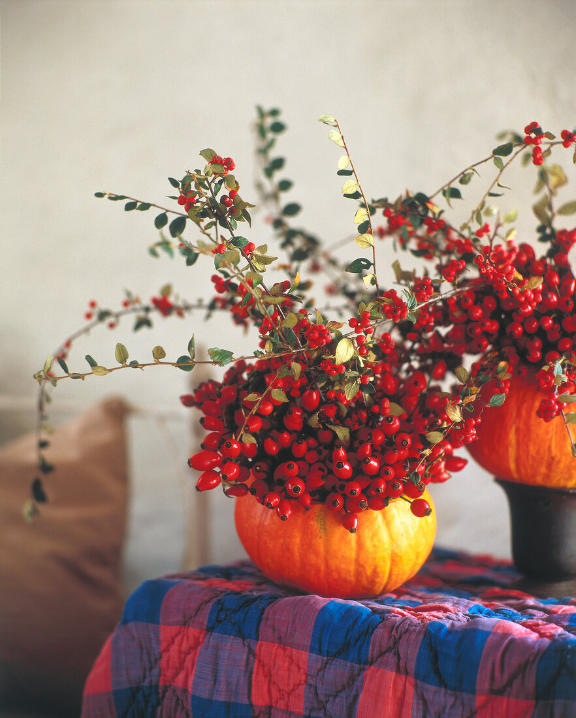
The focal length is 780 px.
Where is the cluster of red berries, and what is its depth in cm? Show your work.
Pixel: (314, 438)
Edges: (204, 428), (473, 437)
Apparent size = sqrt((473 - 204)^2 + (437 - 428)^2) = 269 px
Physical size: about 23.8 cm
Distance = focal length * physical size / apparent size = 780 * 23.8 / 269 = 69.0 cm
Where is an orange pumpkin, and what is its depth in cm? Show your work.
Pixel: (336, 548)
Edges: (241, 541), (430, 551)
Apparent size = sqrt((430 - 241)^2 + (551 - 541)^2) = 189 px
Physical size: about 17.1 cm
Distance = focal length * physical size / apparent size = 780 * 17.1 / 189 = 70.6 cm
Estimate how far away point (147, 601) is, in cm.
75.8
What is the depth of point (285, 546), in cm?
71.0
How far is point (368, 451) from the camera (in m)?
0.67
